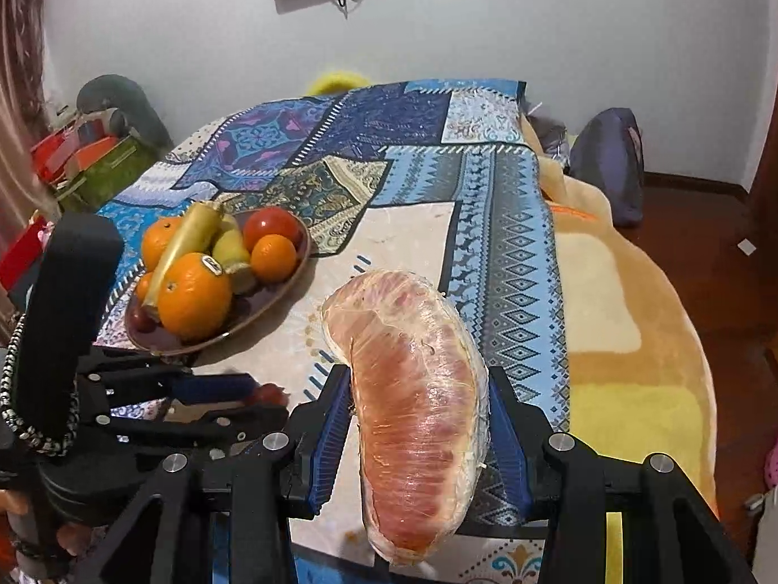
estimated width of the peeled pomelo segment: 0.038 meters.
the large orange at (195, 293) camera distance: 0.195 meters.
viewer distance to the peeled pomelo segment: 0.099 meters.
